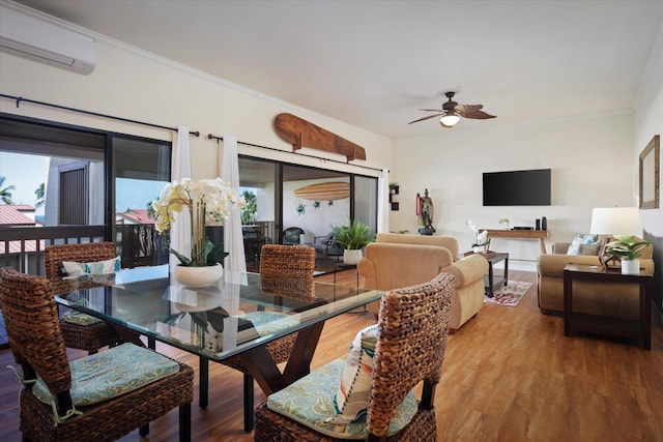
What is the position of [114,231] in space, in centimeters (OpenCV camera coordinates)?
(-209, 10, 358)

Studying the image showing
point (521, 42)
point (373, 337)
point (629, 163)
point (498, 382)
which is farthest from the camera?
point (629, 163)

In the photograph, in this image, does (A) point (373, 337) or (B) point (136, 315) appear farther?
(B) point (136, 315)

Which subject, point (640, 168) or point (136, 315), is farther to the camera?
point (640, 168)

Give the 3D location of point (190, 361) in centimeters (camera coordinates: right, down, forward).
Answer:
(-100, 100, 262)

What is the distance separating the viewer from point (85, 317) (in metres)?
2.14

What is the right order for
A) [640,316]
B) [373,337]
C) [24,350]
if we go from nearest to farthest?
[373,337] < [24,350] < [640,316]

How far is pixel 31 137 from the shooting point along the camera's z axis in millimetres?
3092

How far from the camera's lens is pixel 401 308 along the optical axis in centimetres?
89

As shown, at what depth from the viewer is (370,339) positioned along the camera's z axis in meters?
1.01

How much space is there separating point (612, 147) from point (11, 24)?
755cm

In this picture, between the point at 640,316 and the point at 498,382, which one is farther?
the point at 640,316

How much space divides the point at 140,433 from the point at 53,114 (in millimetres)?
2733

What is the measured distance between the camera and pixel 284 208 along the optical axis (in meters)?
5.53

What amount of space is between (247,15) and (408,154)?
5.40 meters

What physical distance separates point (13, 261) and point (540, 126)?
7410 millimetres

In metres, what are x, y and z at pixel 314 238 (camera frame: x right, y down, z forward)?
(-0.29, 0.30, 6.30)

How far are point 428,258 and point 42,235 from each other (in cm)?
329

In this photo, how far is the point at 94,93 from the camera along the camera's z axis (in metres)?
3.34

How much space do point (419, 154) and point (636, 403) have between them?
6209 mm

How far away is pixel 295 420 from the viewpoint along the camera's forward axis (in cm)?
113

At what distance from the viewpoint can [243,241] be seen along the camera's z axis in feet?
15.9

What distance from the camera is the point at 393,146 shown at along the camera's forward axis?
8102mm
